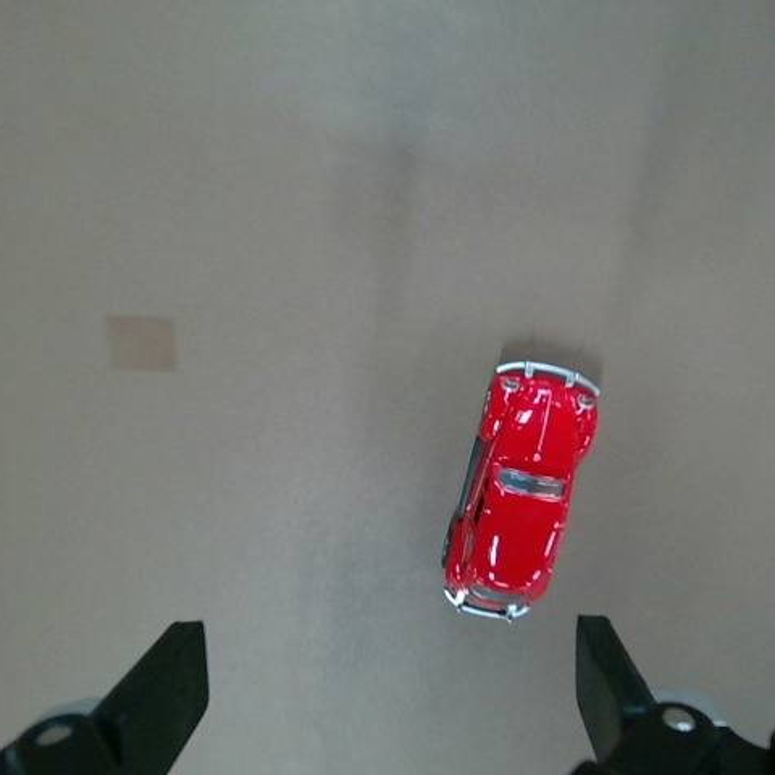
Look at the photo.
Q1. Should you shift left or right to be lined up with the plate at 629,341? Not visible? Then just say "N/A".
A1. N/A

Q2. With respect to the gripper, is the red beetle toy at 522,493 located on the left or on the right? Not visible? Then just say "N/A".
A2. right

